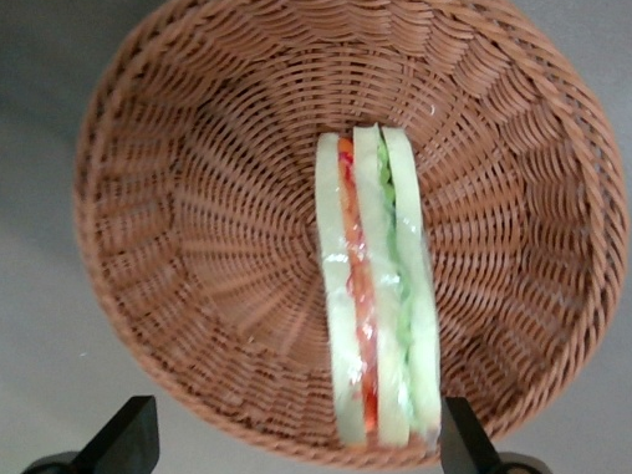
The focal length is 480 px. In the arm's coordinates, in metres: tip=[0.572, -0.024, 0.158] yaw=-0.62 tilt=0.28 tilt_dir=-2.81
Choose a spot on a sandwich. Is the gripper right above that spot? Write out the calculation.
Sandwich: at (376, 292)
Spot straight below the gripper: (332, 315)
Error right in the image ≈ 0.019 m
Error up in the image ≈ 0.010 m
Image right, in the arm's axes = (cos(yaw), sin(yaw)) = (cos(-0.62), sin(-0.62)) = (0.814, -0.581)
Image up, in the arm's axes = (-sin(yaw), cos(yaw)) = (0.581, 0.814)
Move = error right × image right + error up × image up = 0.019 × (0.814, -0.581) + 0.010 × (0.581, 0.814) = (0.021, -0.003) m
Goal = tip + move = (0.572, -0.024) + (0.021, -0.003) = (0.593, -0.027) m
Distance to move = √(0.021² + (-0.003)²) = 0.021 m
Lined up (within 0.02 m)? 0.021 ≥ 0.02, so no
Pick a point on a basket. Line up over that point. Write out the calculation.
Basket: at (199, 218)
Spot straight below the gripper: (332, 315)
Error right in the image ≈ -0.100 m
Error up in the image ≈ 0.013 m
Image right, in the arm's axes = (cos(yaw), sin(yaw)) = (cos(-0.62), sin(-0.62)) = (0.814, -0.581)
Image up, in the arm's axes = (-sin(yaw), cos(yaw)) = (0.581, 0.814)
Move = error right × image right + error up × image up = -0.100 × (0.814, -0.581) + 0.013 × (0.581, 0.814) = (-0.074, 0.069) m
Goal = tip + move = (0.572, -0.024) + (-0.074, 0.069) = (0.498, 0.045) m
Distance to move = √((-0.074)² + 0.069²) = 0.101 m
Lined up before moving (within 0.02 m)? 0.101 ≥ 0.02, so no
